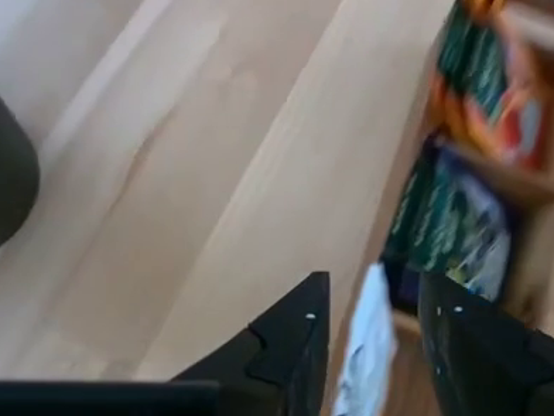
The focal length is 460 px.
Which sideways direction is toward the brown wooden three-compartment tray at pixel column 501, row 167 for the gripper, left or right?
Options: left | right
right
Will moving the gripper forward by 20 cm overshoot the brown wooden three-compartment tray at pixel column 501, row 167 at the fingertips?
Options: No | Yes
Yes
